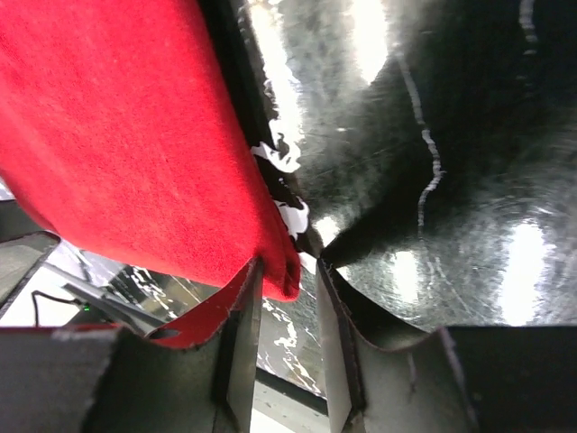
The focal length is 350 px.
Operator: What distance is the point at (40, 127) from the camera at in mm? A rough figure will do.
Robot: 179 millimeters.
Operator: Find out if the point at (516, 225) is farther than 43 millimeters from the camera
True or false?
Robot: True.
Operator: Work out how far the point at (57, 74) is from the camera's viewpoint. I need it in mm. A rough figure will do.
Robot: 138 millimeters.
